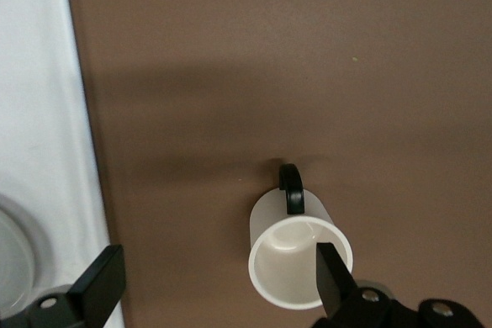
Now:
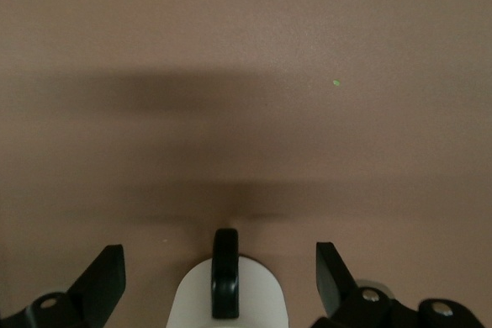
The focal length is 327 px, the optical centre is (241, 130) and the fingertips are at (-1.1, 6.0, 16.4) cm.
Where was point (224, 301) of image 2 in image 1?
[294, 204]
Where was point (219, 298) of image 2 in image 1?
[291, 202]
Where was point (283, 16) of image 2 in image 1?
[301, 8]
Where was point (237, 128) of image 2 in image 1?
[284, 96]
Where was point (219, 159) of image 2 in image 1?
[273, 120]
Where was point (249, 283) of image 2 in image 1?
[308, 196]
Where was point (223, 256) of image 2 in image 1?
[290, 178]
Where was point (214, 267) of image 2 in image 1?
[285, 185]
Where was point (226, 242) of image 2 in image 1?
[290, 170]
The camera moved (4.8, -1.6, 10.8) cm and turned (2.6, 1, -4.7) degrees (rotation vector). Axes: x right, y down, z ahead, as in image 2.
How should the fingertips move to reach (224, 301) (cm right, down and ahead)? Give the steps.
Same point in image 1: (294, 204)
Lens distortion: small
Corrected for the turn = (294, 204) rotated by (-2.6, -1, 4.7) degrees = (282, 223)
Shift in y = 223 − 301 = -78 px
Pixels from centre = 223 − 130 = 93 px
Depth = (focal length × move down − pixels from centre × move ahead) ÷ shift = (327 × (-1.6) − 93 × 10.8) ÷ (-78) = (-523.2 − 1004.4) ÷ (-78) = -1527.6 ÷ (-78) = 19.6 cm
Right of the camera = (x − centre x) × depth ÷ focal length = (224 − 241) × 19.6 ÷ 327 = -1.0 cm
Down from the camera = (y − centre y) × depth ÷ focal length = (301 − 130) × 19.6 ÷ 327 = 10.2 cm
From the fingertips = (right, down, depth) − fingertips = (-1.0, 10.2, 19.6) − (-1.1, 6.0, 16.4) = (0.1, 4.2, 3.2) cm
Between the fingers? no
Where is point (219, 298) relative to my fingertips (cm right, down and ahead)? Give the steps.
Same point in image 1: (291, 202)
Lens distortion: small
Corrected for the turn = (291, 202) rotated by (-2.6, -1, 4.7) degrees = (279, 221)
Shift in y = 221 − 298 = -77 px
Pixels from centre = 221 − 130 = 91 px
Depth = (focal length × move down − pixels from centre × move ahead) ÷ shift = (327 × (-1.6) − 91 × 10.8) ÷ (-77) = (-523.2 − 982.8) ÷ (-77) = -1506 ÷ (-77) = 19.6 cm
Right of the camera = (x − centre x) × depth ÷ focal length = (219 − 241) × 19.6 ÷ 327 = -1.3 cm
Down from the camera = (y − centre y) × depth ÷ focal length = (298 − 130) × 19.6 ÷ 327 = 10.1 cm
From the fingertips = (right, down, depth) − fingertips = (-1.3, 10.1, 19.6) − (-1.1, 6.0, 16.4) = (-0.2, 4.1, 3.2) cm
Between the fingers? no
